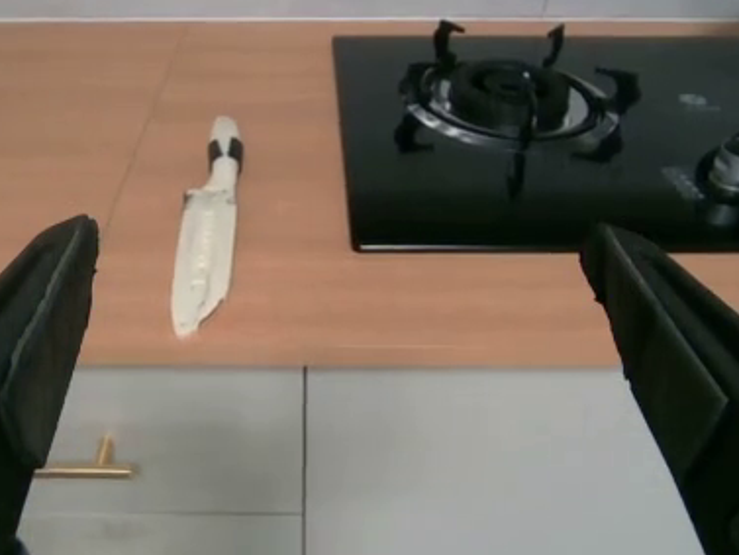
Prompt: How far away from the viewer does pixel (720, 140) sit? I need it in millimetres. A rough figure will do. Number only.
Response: 693

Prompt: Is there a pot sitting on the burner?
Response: No, the burner is empty.

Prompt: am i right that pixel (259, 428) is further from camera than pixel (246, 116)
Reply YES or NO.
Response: NO

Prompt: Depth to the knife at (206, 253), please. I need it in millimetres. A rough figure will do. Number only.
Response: 475

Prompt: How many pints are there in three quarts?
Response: There are six pints in three quarts.

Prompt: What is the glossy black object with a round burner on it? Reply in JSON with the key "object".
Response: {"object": "gas stove"}

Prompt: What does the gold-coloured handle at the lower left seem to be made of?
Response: It seems to be made of metal.

